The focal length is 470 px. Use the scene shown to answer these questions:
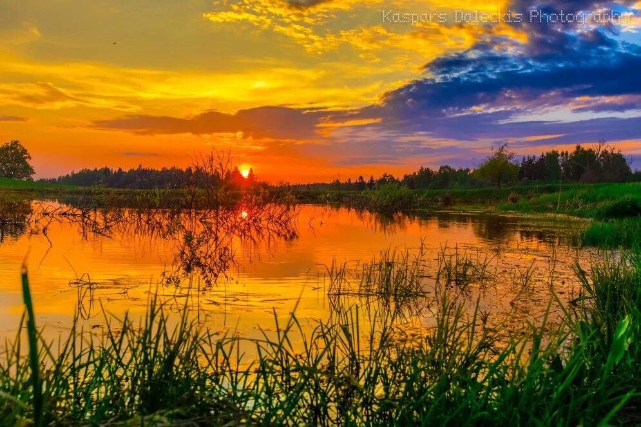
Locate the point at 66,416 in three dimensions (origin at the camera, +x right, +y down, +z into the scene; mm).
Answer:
(-1496, 1196, 2797)

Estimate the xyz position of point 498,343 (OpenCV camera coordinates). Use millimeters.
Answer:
(2070, 1509, 5504)

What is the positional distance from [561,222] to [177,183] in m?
19.3

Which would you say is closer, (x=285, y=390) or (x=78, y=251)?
(x=285, y=390)

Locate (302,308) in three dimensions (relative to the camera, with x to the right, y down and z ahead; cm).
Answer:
(-26, 139, 693)

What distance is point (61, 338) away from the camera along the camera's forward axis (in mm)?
5223

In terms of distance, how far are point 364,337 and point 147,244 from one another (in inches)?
423

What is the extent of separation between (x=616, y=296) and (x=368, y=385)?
4.51 metres

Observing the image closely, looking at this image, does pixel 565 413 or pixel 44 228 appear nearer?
pixel 565 413

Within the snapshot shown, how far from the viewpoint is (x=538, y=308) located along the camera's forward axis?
7.19 metres

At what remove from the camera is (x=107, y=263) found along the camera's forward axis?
10578mm

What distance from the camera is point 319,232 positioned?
1938cm

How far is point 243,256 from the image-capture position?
12.4 meters

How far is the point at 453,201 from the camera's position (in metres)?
58.3

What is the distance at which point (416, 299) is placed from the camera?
7.77 metres

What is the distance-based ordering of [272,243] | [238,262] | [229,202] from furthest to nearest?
1. [229,202]
2. [272,243]
3. [238,262]

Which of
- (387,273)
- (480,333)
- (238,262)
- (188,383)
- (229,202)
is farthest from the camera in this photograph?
(229,202)

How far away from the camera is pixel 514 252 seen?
1334cm

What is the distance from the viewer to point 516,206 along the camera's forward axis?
3812cm

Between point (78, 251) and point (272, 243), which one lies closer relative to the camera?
point (78, 251)

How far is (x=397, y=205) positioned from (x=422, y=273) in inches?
1205

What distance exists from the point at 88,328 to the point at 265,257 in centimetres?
678

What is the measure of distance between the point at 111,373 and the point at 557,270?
379 inches
